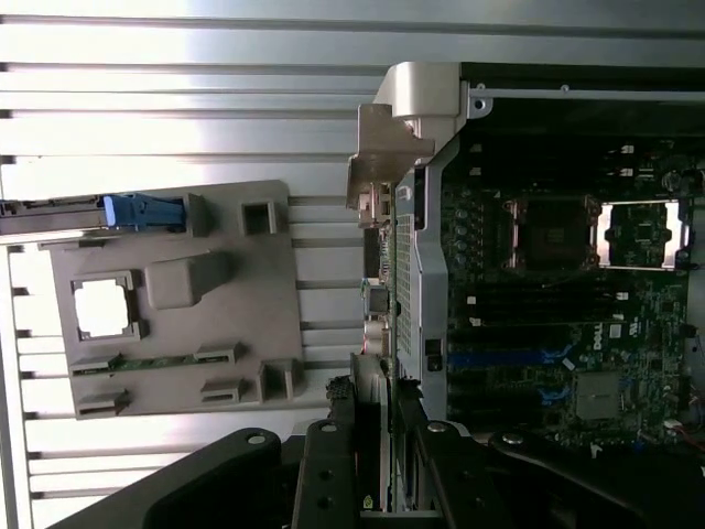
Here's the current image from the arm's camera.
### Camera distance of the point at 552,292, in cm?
That's 41.0 centimeters.

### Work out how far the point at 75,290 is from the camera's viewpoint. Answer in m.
I'd say 0.385 meters.

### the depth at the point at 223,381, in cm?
Approximately 41.3 centimeters.

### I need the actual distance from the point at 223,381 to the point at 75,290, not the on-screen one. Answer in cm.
Around 15.5 centimeters.

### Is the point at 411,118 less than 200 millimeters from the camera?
No

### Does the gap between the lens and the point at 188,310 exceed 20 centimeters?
Yes

